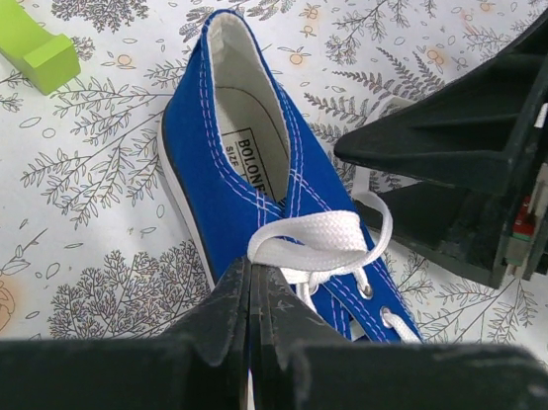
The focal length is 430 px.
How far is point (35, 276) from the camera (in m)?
0.203
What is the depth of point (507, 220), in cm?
18.4
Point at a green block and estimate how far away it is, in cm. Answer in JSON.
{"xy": [41, 53], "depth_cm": 21.2}
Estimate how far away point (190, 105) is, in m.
0.185
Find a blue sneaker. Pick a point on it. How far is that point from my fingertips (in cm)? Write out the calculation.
Where the fingertips would meet: at (256, 267), depth ~ 14.9 cm
Blue sneaker: at (225, 192), depth ~ 17.5 cm
Forward = object depth - fingertip depth = 17.5 - 14.9 = 2.6 cm
Right of the fingertips ~ -1.3 cm
Down from the fingertips ~ -2.8 cm
Straight-line distance = sqrt(forward**2 + right**2 + down**2) = sqrt(2.6**2 + (-1.3)**2 + (-2.8)**2) = 4.0 cm
